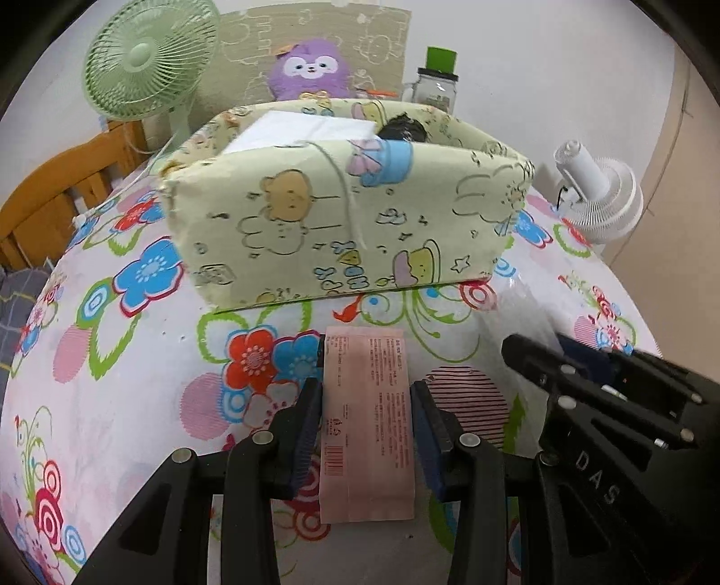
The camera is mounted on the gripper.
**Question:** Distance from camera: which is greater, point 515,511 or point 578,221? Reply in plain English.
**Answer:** Of point 515,511 and point 578,221, the more distant from the viewpoint is point 578,221.

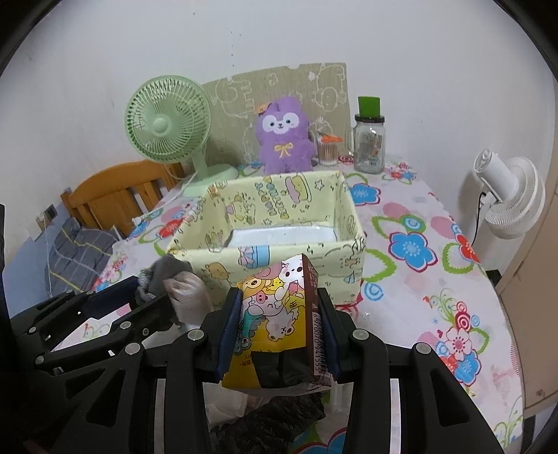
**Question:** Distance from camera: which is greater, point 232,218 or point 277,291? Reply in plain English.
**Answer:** Of point 232,218 and point 277,291, the more distant from the viewpoint is point 232,218.

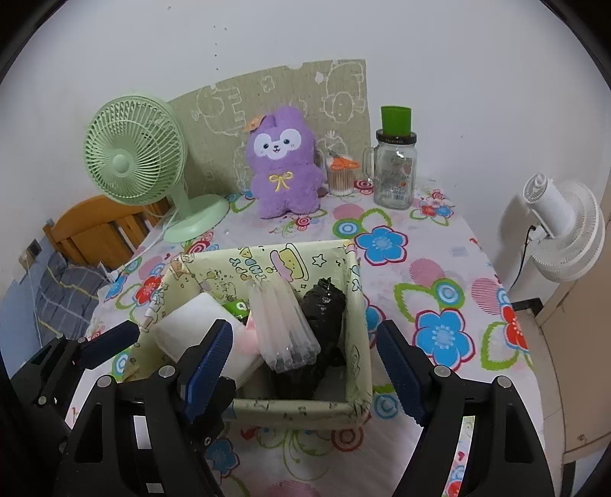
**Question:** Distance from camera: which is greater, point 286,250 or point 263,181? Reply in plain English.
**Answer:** Of point 286,250 and point 263,181, the more distant from the viewpoint is point 263,181.

